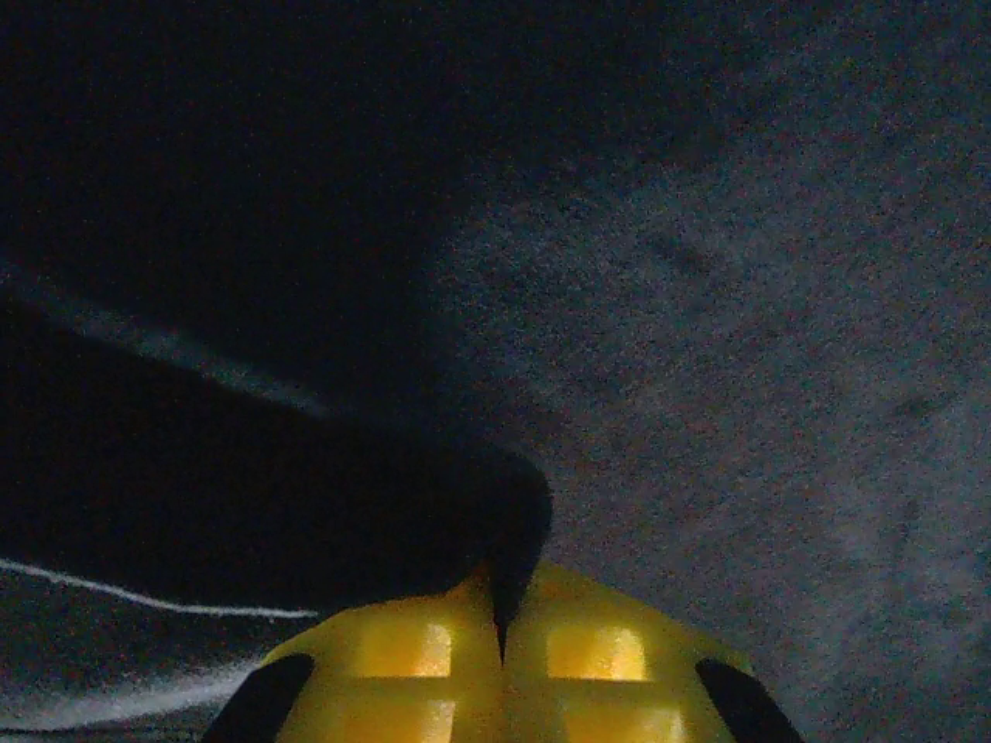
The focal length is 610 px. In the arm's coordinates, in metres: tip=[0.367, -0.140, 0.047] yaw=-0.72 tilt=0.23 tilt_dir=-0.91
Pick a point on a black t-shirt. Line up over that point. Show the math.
Black t-shirt: at (387, 511)
Going straight down, the gripper lands at: (469, 467)
Offset right in the picture ~ -0.017 m
Offset up in the picture ~ -0.008 m
Picture right, in the arm's axes = (cos(yaw), sin(yaw)) = (cos(-0.72), sin(-0.72)) = (0.752, -0.659)
Picture up, in the arm's axes = (-sin(yaw), cos(yaw)) = (0.659, 0.752)
Move = offset right * picture right + offset up * picture up = -0.017 * (0.752, -0.659) + (-0.008) * (0.659, 0.752) = (-0.018, 0.005) m
Target = tip + move = (0.367, -0.140) + (-0.018, 0.005) = (0.349, -0.135) m
Distance to move = sqrt((-0.018)**2 + 0.005**2) = 0.019 m
Lined up before moving (within 0.02 m)? 0.019 < 0.02, so yes
